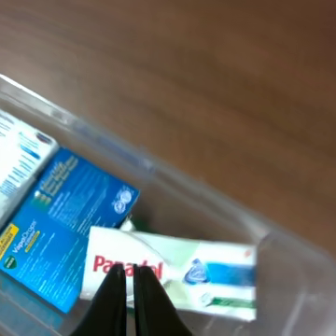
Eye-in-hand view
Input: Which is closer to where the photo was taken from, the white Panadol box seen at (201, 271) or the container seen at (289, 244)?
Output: the white Panadol box
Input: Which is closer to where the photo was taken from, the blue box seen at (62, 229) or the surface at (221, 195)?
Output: the blue box seen at (62, 229)
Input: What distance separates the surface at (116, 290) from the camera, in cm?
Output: roughly 7 centimetres
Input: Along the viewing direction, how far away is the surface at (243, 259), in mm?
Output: roughly 216 millimetres
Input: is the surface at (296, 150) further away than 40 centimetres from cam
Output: no
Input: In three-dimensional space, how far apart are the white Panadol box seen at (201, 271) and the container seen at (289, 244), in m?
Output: roughly 0.11 metres
